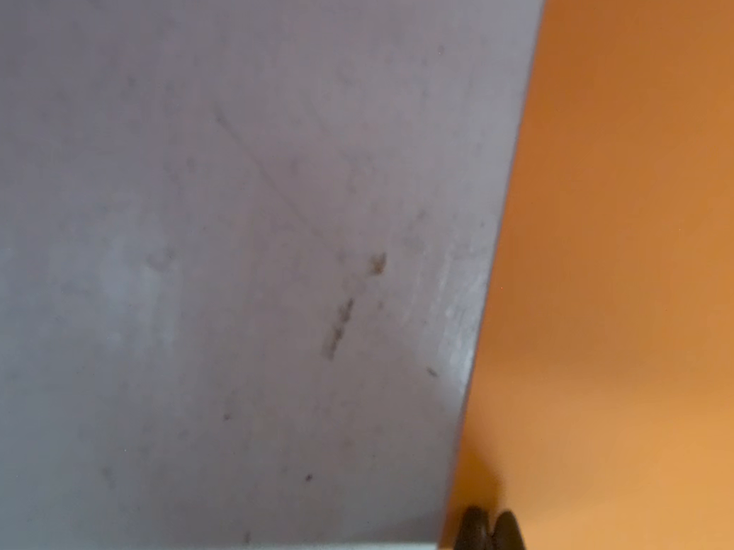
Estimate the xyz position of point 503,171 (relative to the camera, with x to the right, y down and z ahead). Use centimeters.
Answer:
(1.9, -1.4, 6.4)

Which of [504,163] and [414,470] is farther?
[414,470]

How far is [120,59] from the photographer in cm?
5.8

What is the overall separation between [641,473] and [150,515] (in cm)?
9.4

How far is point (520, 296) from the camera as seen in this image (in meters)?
0.074

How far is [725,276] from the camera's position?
0.075 meters

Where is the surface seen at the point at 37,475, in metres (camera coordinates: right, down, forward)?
(-0.045, 0.027, 0.082)

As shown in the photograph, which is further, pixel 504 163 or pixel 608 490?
pixel 608 490

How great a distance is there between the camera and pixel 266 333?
0.242 feet

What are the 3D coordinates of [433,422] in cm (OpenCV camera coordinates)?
(1.2, 2.4, 8.3)

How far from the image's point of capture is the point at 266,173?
64mm

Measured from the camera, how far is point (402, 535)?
0.095 metres

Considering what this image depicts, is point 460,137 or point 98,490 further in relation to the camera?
point 98,490

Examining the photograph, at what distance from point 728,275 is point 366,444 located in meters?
0.071

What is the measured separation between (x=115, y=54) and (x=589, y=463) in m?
0.099

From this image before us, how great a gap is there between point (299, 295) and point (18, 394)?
0.124 ft

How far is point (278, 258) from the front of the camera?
0.069m

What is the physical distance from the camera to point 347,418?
8.1 cm

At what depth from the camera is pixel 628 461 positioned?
0.092 m
